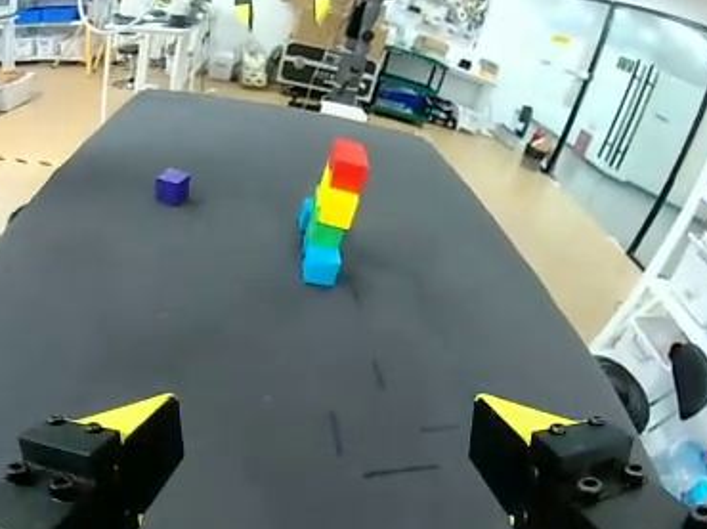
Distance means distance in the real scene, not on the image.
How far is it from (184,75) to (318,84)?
1.44m

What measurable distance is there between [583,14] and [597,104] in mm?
1194

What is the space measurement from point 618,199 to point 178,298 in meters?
4.04

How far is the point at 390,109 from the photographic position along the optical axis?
12.925 ft

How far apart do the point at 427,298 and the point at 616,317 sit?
139.4 centimetres

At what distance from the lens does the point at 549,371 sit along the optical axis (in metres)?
0.38

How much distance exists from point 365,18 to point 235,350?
2.67 m

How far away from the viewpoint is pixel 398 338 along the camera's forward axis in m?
0.36

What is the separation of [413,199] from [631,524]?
596 mm

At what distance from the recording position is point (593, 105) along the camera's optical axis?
354.0 cm

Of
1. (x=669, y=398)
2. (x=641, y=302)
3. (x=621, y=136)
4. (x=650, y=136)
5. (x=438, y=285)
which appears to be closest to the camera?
(x=438, y=285)

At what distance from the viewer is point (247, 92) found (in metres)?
3.60

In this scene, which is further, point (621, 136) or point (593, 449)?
point (621, 136)

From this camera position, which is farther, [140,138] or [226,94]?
[226,94]

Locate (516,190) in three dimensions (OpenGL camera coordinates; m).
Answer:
(1.450, 0.657, -3.345)

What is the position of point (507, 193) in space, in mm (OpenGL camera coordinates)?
(1283, 586, -3171)

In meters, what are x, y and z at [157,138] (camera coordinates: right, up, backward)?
(-0.308, 0.199, -0.564)

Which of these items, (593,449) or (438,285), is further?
(438,285)

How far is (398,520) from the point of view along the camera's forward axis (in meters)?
0.22

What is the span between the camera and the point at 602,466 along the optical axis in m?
0.06

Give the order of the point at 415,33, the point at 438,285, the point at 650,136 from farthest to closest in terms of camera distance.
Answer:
the point at 415,33
the point at 650,136
the point at 438,285

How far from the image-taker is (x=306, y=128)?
2.484 feet

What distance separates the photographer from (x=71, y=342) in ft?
0.83
